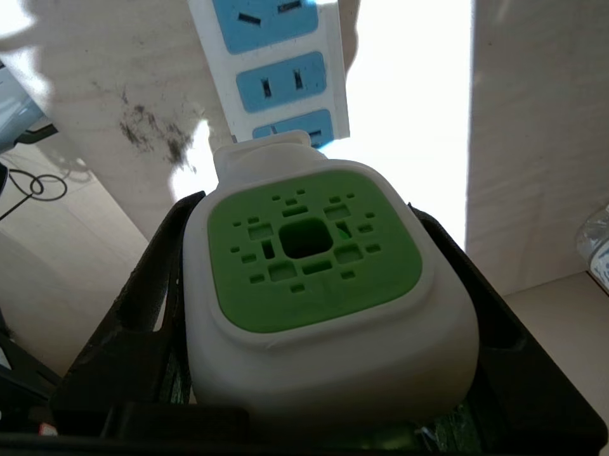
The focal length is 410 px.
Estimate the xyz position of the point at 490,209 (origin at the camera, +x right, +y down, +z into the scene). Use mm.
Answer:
(125, -12, 289)

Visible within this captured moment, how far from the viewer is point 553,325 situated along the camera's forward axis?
15.03 inches

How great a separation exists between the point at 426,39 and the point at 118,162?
162 millimetres

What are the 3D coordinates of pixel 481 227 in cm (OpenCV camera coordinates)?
(12.4, 0.0, 30.0)

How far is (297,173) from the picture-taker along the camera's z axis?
0.092 metres

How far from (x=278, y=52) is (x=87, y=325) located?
5.291ft

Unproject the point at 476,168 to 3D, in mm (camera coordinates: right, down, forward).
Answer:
(104, -36, 259)

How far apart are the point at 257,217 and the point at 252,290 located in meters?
0.017

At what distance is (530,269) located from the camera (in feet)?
1.171

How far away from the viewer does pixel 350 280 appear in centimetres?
7.3

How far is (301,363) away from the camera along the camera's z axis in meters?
0.066

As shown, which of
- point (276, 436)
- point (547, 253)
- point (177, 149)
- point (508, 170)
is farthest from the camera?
point (547, 253)

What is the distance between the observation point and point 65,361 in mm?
1611

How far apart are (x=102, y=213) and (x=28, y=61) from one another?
1093 mm

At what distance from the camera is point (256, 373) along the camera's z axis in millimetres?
65

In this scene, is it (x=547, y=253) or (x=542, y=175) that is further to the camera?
(x=547, y=253)

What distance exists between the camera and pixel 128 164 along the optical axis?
0.683 ft

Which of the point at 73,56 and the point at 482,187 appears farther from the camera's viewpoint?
the point at 482,187

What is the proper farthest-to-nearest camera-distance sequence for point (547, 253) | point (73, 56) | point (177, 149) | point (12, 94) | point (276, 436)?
point (12, 94), point (547, 253), point (177, 149), point (73, 56), point (276, 436)

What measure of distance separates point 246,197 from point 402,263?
0.035m

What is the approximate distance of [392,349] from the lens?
67 mm

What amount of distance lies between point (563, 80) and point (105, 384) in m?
0.256
